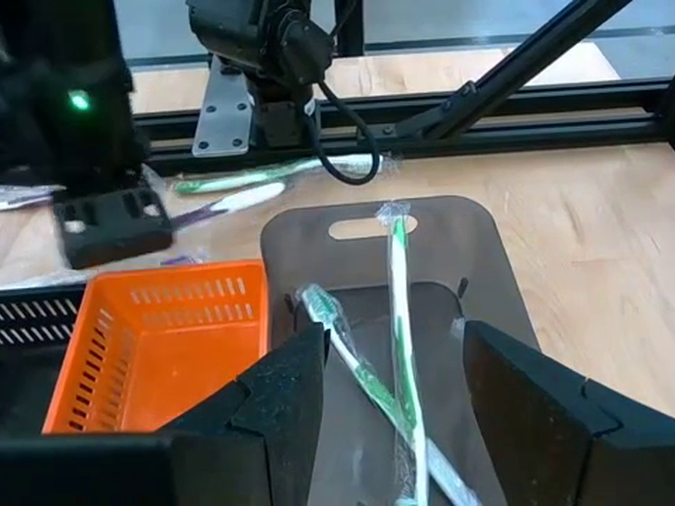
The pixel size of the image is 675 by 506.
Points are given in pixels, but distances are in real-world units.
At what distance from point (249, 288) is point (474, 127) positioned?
0.849ft

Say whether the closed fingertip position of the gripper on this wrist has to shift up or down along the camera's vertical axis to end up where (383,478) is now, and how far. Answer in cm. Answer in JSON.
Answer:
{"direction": "down", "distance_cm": 10.9}

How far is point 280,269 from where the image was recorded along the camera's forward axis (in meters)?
0.291

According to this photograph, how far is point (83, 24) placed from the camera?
0.212 metres

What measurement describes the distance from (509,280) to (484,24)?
89.05 inches

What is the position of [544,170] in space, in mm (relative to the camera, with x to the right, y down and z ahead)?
(185, -73, 401)

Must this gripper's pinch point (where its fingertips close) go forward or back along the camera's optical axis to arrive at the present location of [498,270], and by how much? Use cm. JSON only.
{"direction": "forward", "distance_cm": 15.1}

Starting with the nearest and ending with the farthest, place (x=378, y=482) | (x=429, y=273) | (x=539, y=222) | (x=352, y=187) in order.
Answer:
(x=378, y=482)
(x=429, y=273)
(x=539, y=222)
(x=352, y=187)

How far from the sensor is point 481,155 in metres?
0.417

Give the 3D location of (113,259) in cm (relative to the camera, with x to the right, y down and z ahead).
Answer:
(-11.8, 0.3, 24.2)

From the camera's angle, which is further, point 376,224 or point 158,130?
point 158,130

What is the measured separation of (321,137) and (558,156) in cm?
21.8

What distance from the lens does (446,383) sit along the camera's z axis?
0.946 feet

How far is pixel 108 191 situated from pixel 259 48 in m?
0.147

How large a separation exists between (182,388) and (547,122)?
1.232 ft

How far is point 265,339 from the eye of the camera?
0.830 feet

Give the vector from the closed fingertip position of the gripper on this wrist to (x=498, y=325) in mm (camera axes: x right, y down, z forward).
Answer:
(83, 23, 160)

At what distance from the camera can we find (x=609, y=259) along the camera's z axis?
339 millimetres

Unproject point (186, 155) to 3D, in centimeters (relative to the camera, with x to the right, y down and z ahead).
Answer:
(-13.5, -8.8, 41.2)

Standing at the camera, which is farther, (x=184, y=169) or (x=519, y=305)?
(x=184, y=169)

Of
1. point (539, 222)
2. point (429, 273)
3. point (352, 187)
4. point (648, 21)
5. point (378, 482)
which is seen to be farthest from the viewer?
point (648, 21)

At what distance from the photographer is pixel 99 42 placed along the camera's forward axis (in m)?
0.222

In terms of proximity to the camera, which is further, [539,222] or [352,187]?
[352,187]

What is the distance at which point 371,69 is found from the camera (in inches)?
20.28

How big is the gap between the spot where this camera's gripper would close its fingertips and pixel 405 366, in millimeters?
149

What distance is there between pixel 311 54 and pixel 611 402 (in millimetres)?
326

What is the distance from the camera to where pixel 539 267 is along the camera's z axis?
339 mm
